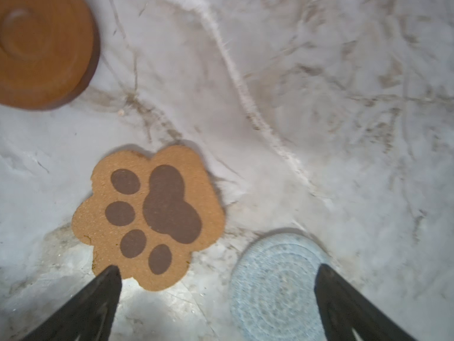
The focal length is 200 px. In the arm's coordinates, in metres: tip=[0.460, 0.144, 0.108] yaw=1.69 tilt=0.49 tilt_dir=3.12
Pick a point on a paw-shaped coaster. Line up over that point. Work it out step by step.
Paw-shaped coaster: pixel (152, 215)
Spot straight below the gripper: (212, 225)
Gap right in the picture ≈ -0.051 m
Gap up in the picture ≈ 0.009 m
Picture right, in the arm's axes = (cos(yaw), sin(yaw)) = (cos(1.69), sin(1.69)) = (-0.119, 0.993)
Picture up, in the arm's axes = (-sin(yaw), cos(yaw)) = (-0.993, -0.119)
Move = gap right × picture right + gap up × picture up = -0.051 × (-0.119, 0.993) + 0.009 × (-0.993, -0.119) = (-0.003, -0.052) m
Goal = tip + move = (0.460, 0.144) + (-0.003, -0.052) = (0.457, 0.092) m
Length of the move = √((-0.003)² + (-0.052)²) = 0.052 m
Lined up before moving (within 0.02 m)? 0.052 ≥ 0.02, so no
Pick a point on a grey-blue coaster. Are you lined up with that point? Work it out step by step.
Grey-blue coaster: pixel (274, 310)
Spot straight below the gripper: (212, 225)
Gap right in the picture ≈ 0.060 m
Gap up in the picture ≈ -0.078 m
Picture right, in the arm's axes = (cos(yaw), sin(yaw)) = (cos(1.69), sin(1.69)) = (-0.119, 0.993)
Picture up, in the arm's axes = (-sin(yaw), cos(yaw)) = (-0.993, -0.119)
Move = gap right × picture right + gap up × picture up = 0.060 × (-0.119, 0.993) + (-0.078) × (-0.993, -0.119) = (0.070, 0.069) m
Goal = tip + move = (0.460, 0.144) + (0.070, 0.069) = (0.530, 0.213) m
Length of the move = √(0.070² + 0.069²) = 0.098 m
Lined up (within 0.02 m)? 0.098 ≥ 0.02, so no
